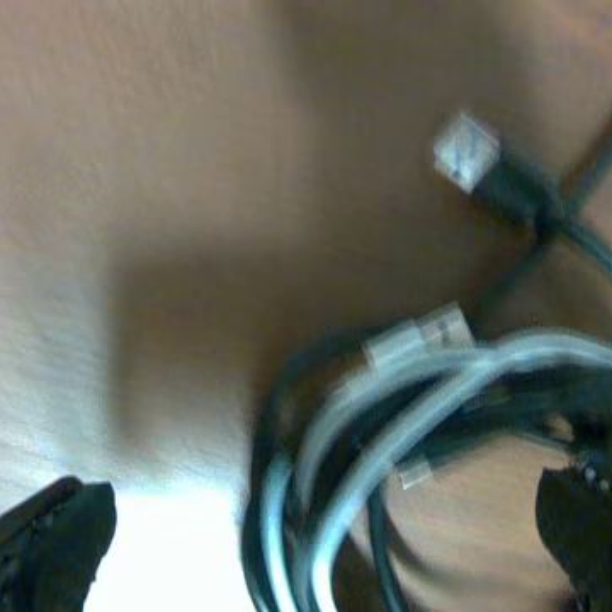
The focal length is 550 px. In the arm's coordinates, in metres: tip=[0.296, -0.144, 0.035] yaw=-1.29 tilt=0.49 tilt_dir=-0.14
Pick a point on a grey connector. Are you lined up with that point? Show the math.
Grey connector: pixel (466, 143)
Spot straight below the gripper: (292, 446)
Gap right in the picture ≈ 0.047 m
Gap up in the picture ≈ 0.078 m
Picture right, in the arm's axes = (cos(yaw), sin(yaw)) = (cos(-1.29), sin(-1.29)) = (0.277, -0.961)
Picture up, in the arm's axes = (-sin(yaw), cos(yaw)) = (0.961, 0.277)
Move = gap right * picture right + gap up * picture up = 0.047 * (0.277, -0.961) + 0.078 * (0.961, 0.277) = (0.088, -0.024) m
Goal = tip + move = (0.296, -0.144) + (0.088, -0.024) = (0.384, -0.168) m
Length of the move = sqrt(0.088^2 + (-0.024)^2) = 0.091 m
Lined up (within 0.02 m)? 0.091 >= 0.02, so no
